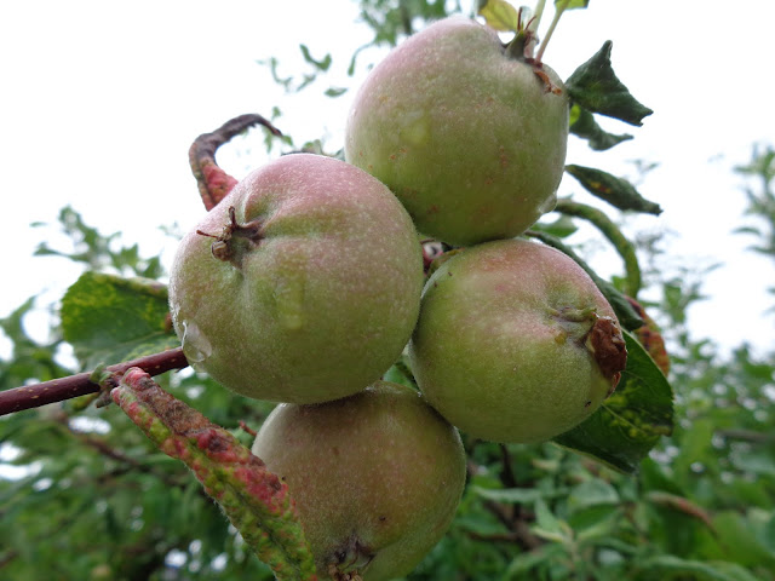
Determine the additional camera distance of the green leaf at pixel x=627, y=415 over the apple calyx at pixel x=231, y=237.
about 0.052 meters

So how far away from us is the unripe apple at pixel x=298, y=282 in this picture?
about 0.137 meters

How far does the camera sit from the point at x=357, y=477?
about 0.157 meters

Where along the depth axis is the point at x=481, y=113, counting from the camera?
about 0.162 meters

